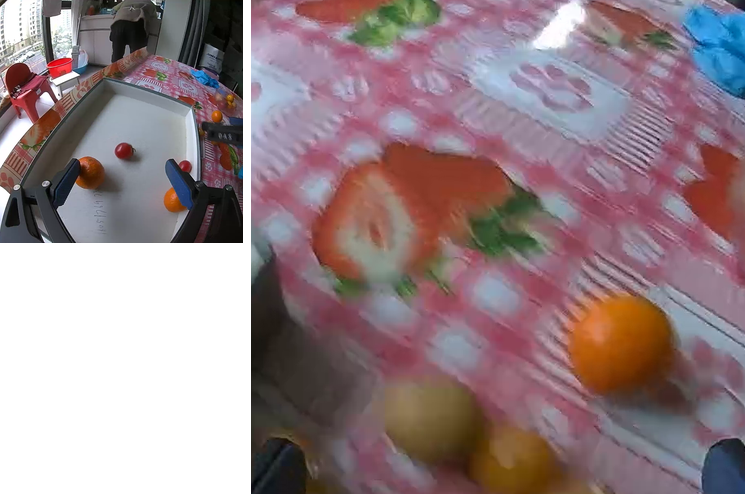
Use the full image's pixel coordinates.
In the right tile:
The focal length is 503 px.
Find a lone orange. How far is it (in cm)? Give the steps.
Location: (623, 342)
Opposite edges: (566, 345), (676, 345)
Apparent size = 676 - 566 = 110 px
Real size ≈ 3.4 cm
Depth = focal length · real size / apparent size = 503 · 3.4 / 110 = 15.5 cm
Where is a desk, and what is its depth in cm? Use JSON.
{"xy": [484, 91], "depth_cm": 23.6}
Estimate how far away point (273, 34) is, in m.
0.231
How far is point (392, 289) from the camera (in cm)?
16.8
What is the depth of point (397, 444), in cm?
13.1
